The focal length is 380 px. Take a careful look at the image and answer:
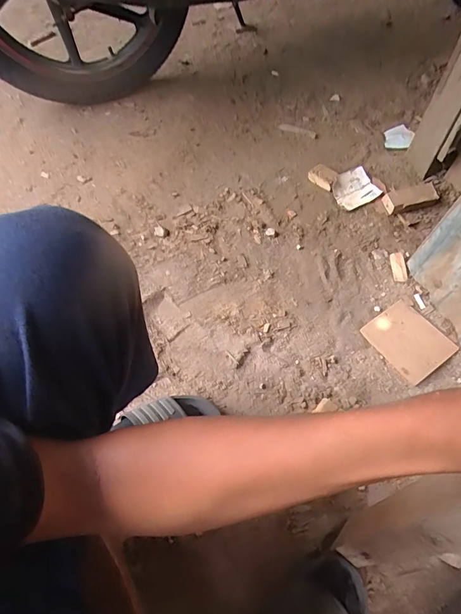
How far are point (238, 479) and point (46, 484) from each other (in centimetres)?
11.2

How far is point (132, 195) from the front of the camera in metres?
0.92

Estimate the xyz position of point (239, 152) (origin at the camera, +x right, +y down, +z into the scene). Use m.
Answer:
(0.022, -0.397, 0.981)

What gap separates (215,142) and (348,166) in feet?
1.15

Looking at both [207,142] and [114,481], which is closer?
[114,481]

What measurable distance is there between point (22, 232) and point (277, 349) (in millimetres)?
542

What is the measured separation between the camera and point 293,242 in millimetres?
848

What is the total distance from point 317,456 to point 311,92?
1154 millimetres

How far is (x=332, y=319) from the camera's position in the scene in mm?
766

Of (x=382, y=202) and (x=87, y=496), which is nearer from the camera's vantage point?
(x=87, y=496)

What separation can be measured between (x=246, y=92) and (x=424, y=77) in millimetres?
506

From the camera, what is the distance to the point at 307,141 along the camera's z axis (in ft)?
3.27

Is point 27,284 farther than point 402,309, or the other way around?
point 402,309

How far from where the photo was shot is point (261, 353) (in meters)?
0.71

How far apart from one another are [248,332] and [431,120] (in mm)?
621

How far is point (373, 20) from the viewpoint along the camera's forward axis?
4.138ft

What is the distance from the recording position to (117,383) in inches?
11.93

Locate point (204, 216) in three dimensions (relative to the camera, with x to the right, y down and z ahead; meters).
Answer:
(-0.060, -0.209, 0.889)

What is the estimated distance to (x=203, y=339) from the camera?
725 mm

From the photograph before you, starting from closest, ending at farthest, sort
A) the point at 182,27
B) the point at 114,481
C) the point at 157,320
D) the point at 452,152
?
the point at 114,481, the point at 157,320, the point at 452,152, the point at 182,27

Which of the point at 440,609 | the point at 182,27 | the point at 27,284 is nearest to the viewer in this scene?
the point at 27,284

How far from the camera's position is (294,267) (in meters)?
0.82

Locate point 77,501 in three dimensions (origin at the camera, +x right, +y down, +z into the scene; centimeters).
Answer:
(-9.3, 11.8, 23.3)
